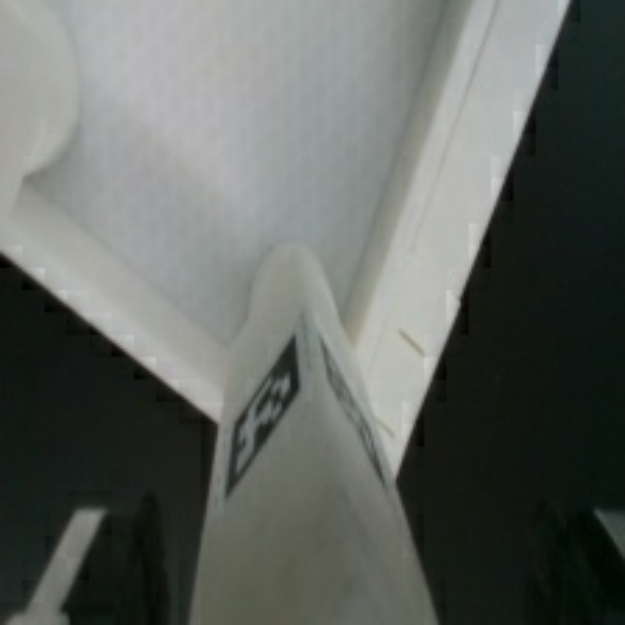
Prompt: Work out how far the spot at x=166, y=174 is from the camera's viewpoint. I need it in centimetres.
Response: approx. 16.4 cm

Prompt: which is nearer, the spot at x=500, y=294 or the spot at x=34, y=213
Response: the spot at x=34, y=213

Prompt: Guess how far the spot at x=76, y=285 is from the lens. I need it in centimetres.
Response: approx. 14.1 cm

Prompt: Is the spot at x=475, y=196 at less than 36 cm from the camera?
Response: yes

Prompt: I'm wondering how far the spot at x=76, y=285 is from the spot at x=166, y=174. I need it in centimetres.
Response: approx. 3.9 cm

